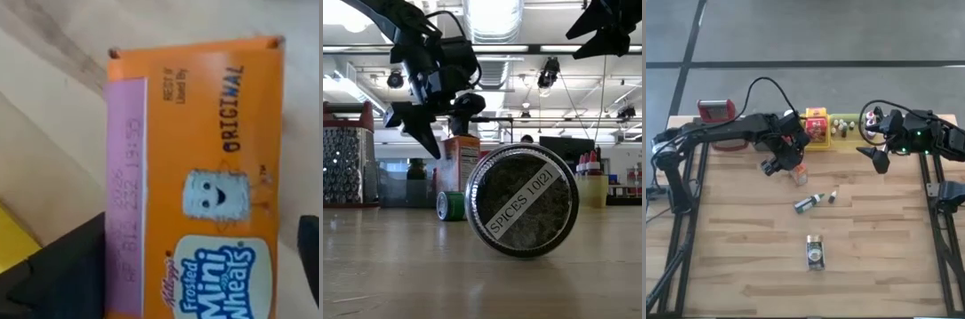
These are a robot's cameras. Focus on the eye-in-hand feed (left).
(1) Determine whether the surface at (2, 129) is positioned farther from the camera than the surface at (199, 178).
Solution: Yes.
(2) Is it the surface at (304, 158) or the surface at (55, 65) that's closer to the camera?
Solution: The surface at (304, 158).
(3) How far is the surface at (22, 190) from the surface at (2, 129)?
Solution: 41 millimeters.
